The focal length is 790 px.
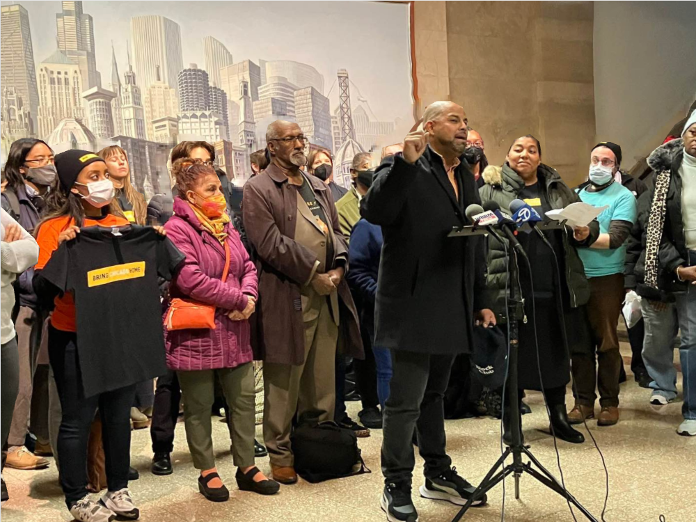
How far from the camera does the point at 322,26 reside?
773cm

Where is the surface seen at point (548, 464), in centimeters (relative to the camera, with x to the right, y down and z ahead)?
(104, 105, 408)

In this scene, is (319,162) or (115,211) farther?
(319,162)

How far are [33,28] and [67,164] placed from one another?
12.5ft

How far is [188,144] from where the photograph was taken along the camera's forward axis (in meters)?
4.45

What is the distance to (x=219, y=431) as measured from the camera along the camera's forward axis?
16.1ft

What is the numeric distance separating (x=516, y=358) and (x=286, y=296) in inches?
52.0

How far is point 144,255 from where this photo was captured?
3402mm

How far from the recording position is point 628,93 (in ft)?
29.9

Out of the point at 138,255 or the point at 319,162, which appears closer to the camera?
the point at 138,255

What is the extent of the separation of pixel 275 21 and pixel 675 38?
476 cm

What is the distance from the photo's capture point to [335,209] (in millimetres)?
4285

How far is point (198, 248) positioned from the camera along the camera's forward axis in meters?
3.65

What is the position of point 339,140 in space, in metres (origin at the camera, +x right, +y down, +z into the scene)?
(-0.08, -1.21, 7.98)

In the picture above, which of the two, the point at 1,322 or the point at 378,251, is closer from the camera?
the point at 1,322

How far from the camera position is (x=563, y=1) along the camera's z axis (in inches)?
347

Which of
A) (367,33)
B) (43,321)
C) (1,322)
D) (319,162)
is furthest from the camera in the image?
(367,33)

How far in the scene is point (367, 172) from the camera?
12.8 feet

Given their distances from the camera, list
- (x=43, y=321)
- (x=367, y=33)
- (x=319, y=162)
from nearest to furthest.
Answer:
(x=43, y=321)
(x=319, y=162)
(x=367, y=33)

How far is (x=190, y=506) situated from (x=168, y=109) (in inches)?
170

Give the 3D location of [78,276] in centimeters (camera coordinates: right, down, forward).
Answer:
(-109, 6, 320)

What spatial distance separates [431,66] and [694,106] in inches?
119

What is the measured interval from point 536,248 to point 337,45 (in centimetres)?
410
